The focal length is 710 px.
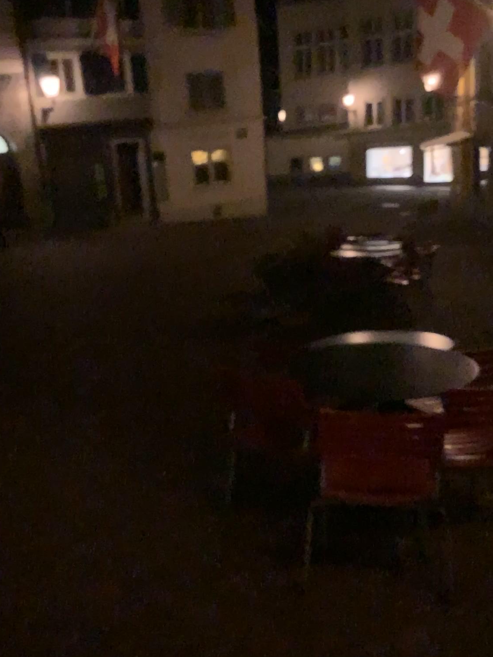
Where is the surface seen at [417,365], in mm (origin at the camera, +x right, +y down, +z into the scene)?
(713, 156, 2997)

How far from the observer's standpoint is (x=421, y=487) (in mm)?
2716

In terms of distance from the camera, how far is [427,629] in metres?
2.50

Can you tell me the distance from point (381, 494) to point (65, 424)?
8.16 feet

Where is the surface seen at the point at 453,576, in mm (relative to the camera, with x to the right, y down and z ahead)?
(809, 971, 2820)

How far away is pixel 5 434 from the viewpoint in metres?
4.44

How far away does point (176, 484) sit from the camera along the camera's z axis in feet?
12.3

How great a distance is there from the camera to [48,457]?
13.4 ft

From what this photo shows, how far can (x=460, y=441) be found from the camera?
9.69ft

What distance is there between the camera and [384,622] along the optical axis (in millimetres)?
2538

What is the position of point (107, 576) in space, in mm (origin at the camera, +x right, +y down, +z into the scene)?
(-560, 1003, 2856)

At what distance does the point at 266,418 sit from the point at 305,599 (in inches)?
30.2

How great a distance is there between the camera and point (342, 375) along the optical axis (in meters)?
3.08

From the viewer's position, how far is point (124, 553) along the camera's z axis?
304 centimetres

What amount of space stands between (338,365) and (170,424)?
5.92 ft
